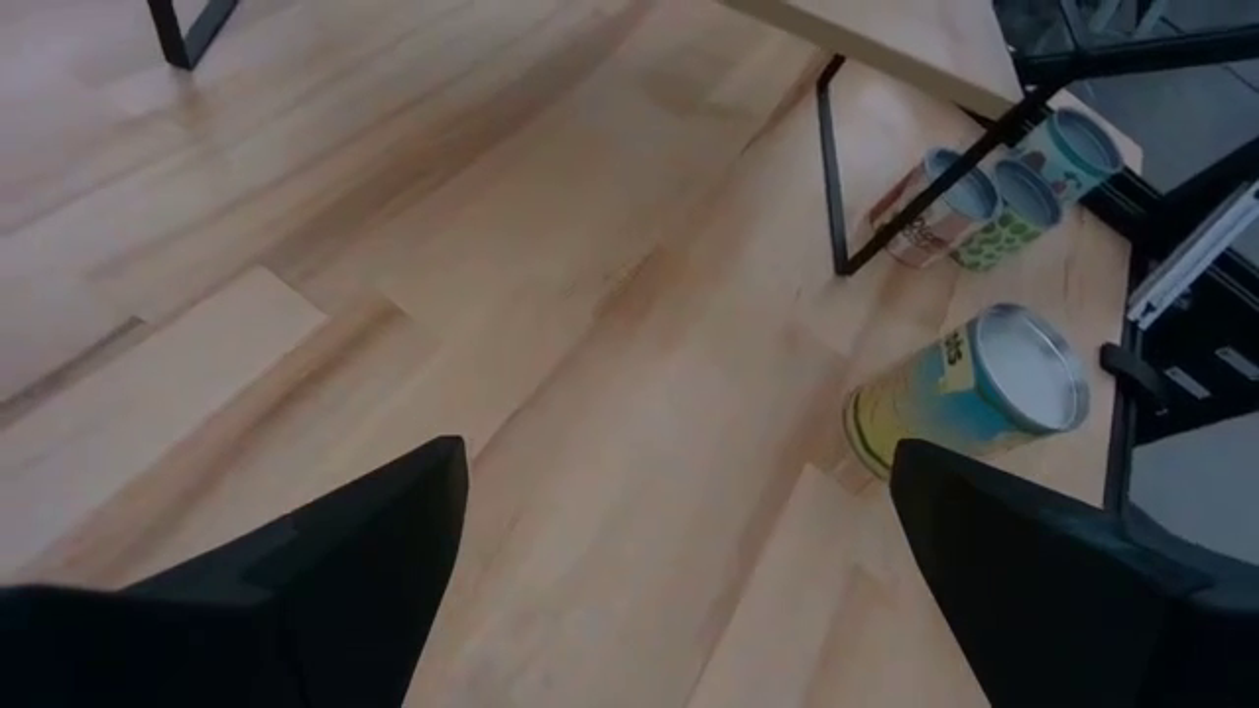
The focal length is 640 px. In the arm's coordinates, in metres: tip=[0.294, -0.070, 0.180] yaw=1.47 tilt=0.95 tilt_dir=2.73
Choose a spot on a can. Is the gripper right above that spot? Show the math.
Can: pixel (986, 392)
Where the gripper would land: (479, 625)
Gap right in the image ≈ 0.200 m
Gap up in the image ≈ 0.096 m
Image right, in the arm's axes = (cos(yaw), sin(yaw)) = (cos(1.47), sin(1.47)) = (0.101, 0.995)
Image up, in the arm's axes = (-sin(yaw), cos(yaw)) = (-0.995, 0.101)
Move = gap right · image right + gap up · image up = 0.200 · (0.101, 0.995) + 0.096 · (-0.995, 0.101) = (-0.075, 0.209) m
Target = tip + move = (0.294, -0.070) + (-0.075, 0.209) = (0.219, 0.139) m
Length of the move = √((-0.075)² + 0.209²) = 0.222 m
Lined up (within 0.02 m)? 0.222 ≥ 0.02, so no
